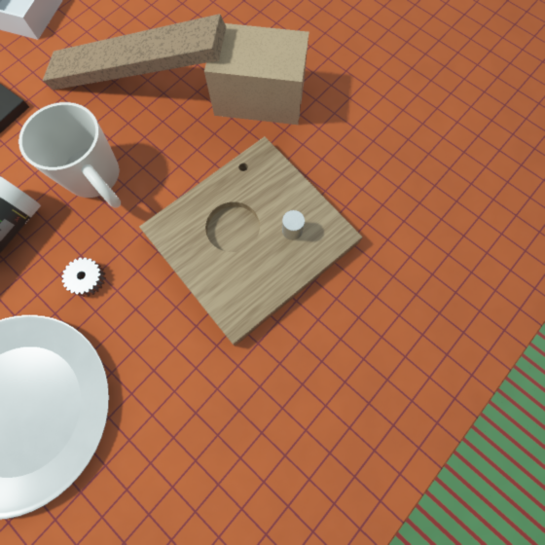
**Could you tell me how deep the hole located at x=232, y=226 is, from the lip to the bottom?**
10 mm

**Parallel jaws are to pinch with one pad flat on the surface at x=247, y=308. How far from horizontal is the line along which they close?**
90 degrees

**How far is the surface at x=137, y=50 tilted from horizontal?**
18 degrees

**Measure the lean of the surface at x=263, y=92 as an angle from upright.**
0 degrees

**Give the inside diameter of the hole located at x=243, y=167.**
9 mm

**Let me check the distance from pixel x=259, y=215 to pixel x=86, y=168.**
160 mm

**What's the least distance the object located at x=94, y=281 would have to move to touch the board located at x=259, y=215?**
52 mm

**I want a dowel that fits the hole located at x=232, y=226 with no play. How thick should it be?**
52 mm

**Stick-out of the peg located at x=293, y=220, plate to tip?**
24 mm

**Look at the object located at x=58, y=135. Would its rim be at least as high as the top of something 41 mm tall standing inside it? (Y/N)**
Y

